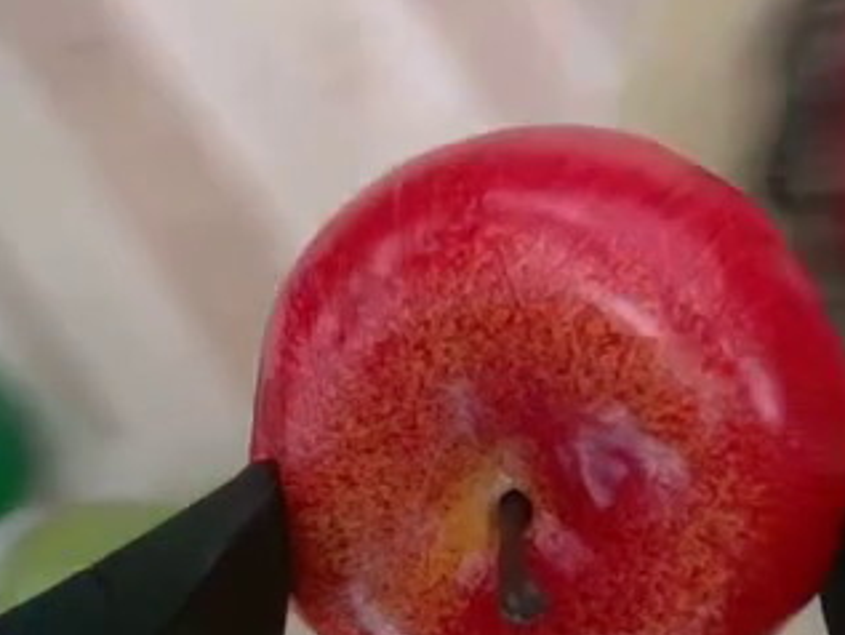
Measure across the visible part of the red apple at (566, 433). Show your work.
Actual span ~ 6.3 cm
Opposite edges: (289, 513), (843, 355)
Span in pixels = sqrt((843 - 289)**2 + (513 - 355)**2) = 576 px
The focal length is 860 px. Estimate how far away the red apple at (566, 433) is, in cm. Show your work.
Depth = focal length * actual span / span in pixels = 860 * 6.3 / 576 = 9.4 cm
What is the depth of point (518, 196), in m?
0.091
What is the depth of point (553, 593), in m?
0.090
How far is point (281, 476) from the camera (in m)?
0.100
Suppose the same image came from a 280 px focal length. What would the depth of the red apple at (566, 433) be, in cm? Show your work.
Depth = focal length * actual span / span in pixels = 280 * 6.3 / 576 = 3.1 cm
